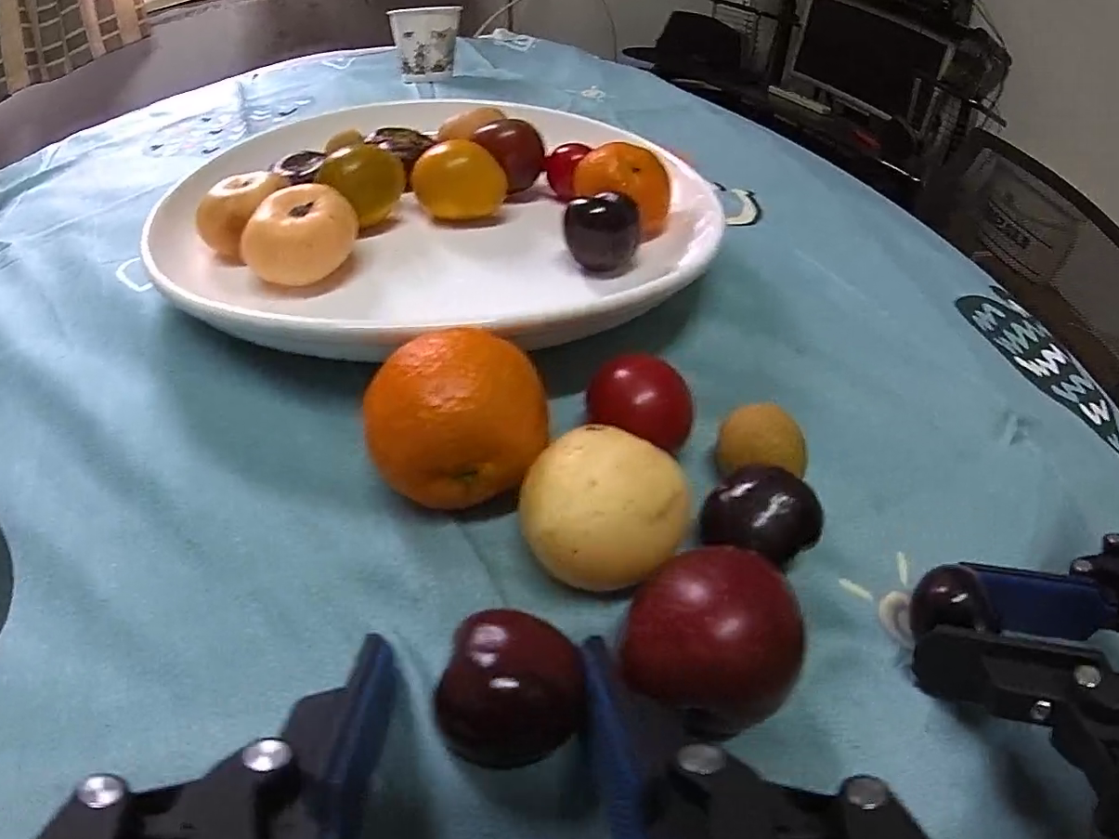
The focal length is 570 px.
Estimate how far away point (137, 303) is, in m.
0.211
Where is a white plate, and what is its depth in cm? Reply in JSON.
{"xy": [510, 277], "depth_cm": 21.0}
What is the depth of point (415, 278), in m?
0.208
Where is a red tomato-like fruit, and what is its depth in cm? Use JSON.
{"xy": [633, 394], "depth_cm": 14.7}
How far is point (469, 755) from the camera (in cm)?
10.5
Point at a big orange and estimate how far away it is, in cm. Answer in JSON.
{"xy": [453, 407], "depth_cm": 12.4}
